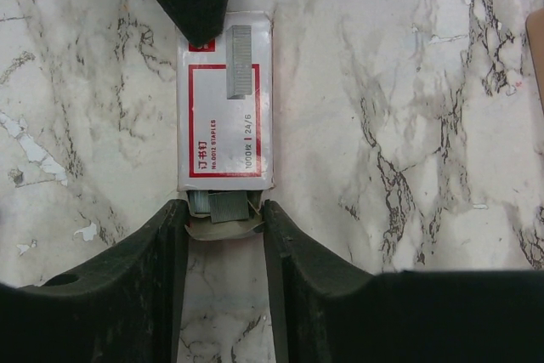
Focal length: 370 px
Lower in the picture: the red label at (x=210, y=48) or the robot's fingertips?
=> the robot's fingertips
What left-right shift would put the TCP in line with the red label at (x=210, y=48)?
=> 0.5 cm to the left
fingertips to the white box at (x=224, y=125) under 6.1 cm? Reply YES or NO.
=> YES
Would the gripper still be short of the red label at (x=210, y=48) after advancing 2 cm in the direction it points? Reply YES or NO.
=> YES
